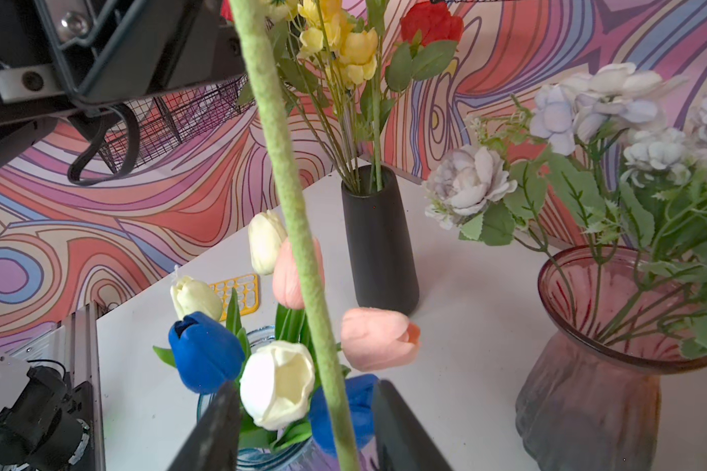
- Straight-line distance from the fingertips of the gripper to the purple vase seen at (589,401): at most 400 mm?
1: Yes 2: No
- 1
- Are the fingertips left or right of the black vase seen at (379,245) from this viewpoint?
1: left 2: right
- 1
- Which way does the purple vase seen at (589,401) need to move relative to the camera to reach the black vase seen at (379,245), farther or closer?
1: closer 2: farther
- 2
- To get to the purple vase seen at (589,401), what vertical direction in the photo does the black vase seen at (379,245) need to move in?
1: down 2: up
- 1
